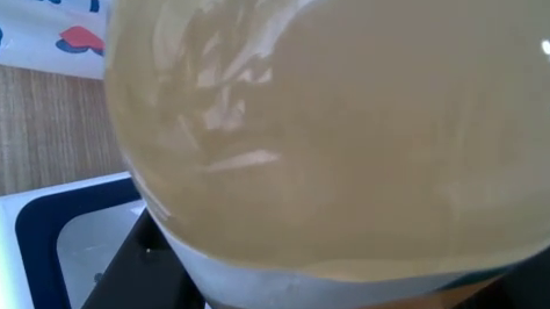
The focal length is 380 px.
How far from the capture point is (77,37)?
208mm

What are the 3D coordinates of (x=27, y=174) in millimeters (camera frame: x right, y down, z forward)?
(-130, 11, 199)

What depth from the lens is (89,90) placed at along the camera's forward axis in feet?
0.773

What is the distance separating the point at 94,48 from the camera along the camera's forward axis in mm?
221

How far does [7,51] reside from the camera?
19.8 cm

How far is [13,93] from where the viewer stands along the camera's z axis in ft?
0.665

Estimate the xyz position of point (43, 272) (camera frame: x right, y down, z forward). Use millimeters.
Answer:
(-90, 46, 146)

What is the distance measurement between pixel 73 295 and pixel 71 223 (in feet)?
0.093

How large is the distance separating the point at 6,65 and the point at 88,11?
0.057 metres

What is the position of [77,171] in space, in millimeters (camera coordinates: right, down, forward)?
(-114, 10, 218)

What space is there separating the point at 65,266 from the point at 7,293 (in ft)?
0.065

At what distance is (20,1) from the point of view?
17.6cm

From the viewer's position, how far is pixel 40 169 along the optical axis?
20.4 cm

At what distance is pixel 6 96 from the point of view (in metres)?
0.200

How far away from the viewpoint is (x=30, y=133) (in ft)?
0.670
